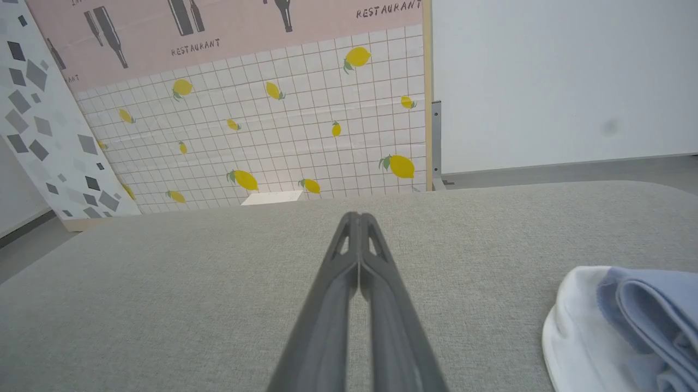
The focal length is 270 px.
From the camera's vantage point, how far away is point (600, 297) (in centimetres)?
19.4

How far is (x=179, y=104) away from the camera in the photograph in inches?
33.53

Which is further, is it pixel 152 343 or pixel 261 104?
pixel 261 104

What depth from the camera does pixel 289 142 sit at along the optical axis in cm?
86.3

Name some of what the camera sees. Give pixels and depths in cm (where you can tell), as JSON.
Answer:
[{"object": "garment", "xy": [655, 300]}, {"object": "pink panel", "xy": [218, 32], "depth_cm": 73.2}, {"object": "white wall", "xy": [546, 81], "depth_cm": 81.2}]

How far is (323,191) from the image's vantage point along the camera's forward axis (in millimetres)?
931

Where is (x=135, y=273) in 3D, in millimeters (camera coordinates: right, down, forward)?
(-266, 98, 328)

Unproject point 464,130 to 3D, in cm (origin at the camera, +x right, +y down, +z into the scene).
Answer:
(39.9, -22.0, 92.0)

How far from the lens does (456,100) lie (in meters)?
0.878

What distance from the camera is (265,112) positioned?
825 millimetres

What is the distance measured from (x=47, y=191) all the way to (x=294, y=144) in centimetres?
119.2

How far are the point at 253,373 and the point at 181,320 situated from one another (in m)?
0.101

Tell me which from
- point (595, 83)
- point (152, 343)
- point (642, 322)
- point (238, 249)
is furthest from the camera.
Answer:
point (595, 83)

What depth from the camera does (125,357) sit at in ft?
0.720

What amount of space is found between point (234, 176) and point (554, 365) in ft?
3.177

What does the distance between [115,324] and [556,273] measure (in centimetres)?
42.2

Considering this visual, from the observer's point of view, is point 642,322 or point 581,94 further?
point 581,94

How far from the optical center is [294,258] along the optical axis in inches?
11.99
